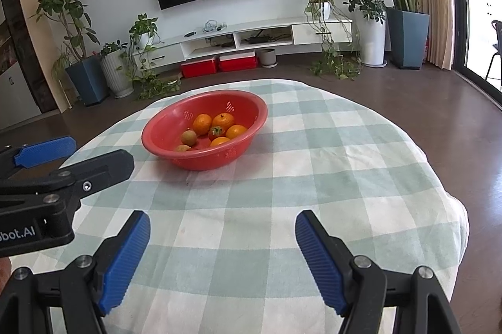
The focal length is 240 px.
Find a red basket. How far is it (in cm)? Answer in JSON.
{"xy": [163, 131], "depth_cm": 40.5}
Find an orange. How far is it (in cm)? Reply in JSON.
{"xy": [202, 124], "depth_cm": 41.2}
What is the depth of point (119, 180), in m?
0.132
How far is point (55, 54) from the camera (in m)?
2.418
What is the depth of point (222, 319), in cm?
17.3
